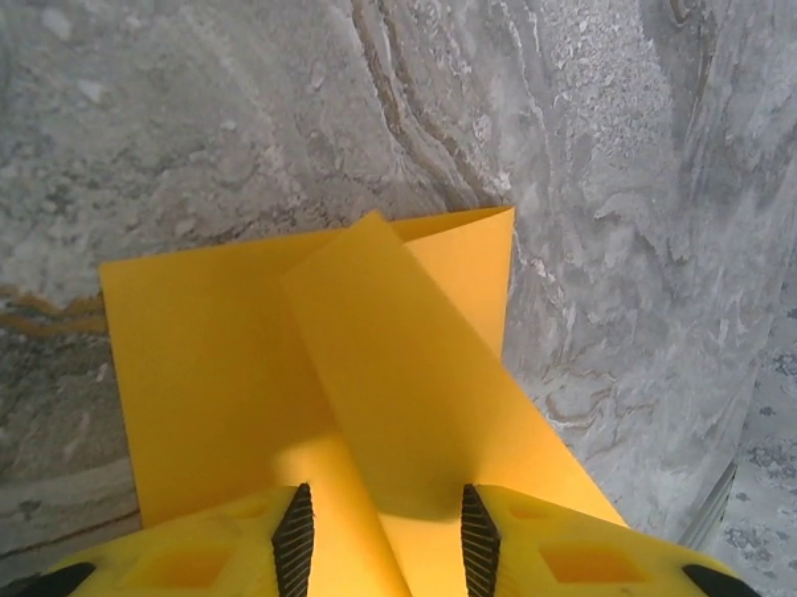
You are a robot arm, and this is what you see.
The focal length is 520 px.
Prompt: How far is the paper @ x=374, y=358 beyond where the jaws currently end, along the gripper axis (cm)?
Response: About 1.0 cm

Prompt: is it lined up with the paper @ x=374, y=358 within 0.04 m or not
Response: Yes

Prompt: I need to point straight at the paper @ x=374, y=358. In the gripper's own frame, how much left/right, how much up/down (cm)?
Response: Left 0.2 cm, up 2.6 cm

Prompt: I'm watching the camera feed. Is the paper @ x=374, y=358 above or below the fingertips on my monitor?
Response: Above

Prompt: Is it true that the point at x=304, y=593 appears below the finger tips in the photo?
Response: Yes

